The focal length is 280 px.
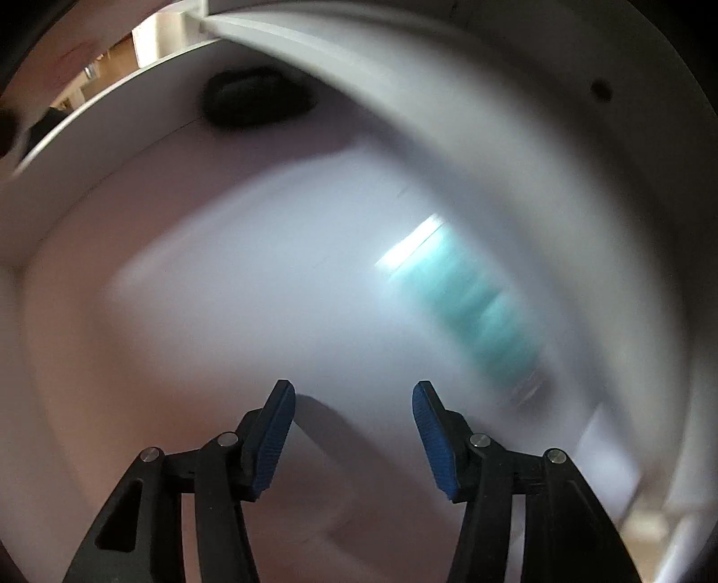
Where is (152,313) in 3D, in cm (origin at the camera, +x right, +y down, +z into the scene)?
(-11.2, 0.3, 12.4)

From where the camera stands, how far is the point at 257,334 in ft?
0.45

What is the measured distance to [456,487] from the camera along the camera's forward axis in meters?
0.06

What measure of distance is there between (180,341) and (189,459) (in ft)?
0.26

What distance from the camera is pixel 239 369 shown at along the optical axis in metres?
0.13

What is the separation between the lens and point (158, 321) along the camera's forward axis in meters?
0.12

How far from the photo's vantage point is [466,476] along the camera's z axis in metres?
0.06

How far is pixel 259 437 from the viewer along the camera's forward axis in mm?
76

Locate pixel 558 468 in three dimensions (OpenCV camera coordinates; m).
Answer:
(0.060, 0.047, 0.054)

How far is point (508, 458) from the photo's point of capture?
0.06 meters

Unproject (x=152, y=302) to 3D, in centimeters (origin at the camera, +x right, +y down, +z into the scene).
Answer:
(-11.3, -0.3, 12.6)

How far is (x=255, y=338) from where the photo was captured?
0.14m

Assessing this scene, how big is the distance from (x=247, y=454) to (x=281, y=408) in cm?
3.3

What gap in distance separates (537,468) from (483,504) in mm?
27

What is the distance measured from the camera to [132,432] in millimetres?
102
